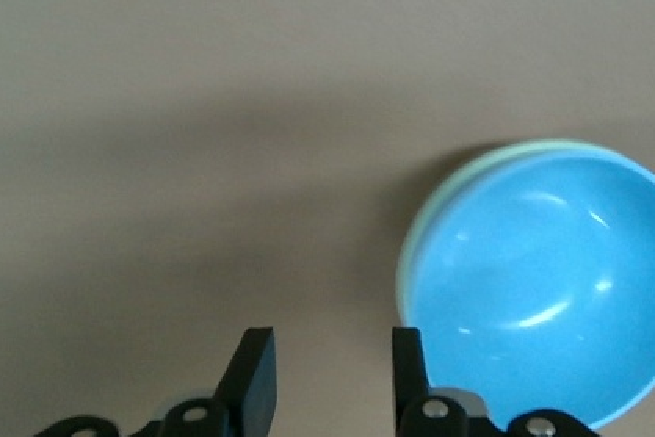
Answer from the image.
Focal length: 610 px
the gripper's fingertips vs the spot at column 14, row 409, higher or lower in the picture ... higher
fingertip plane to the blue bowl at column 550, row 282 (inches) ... 5.9
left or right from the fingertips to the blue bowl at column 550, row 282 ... right
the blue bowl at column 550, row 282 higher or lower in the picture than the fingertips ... higher
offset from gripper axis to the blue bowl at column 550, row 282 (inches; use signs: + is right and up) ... (4.1, -1.2)
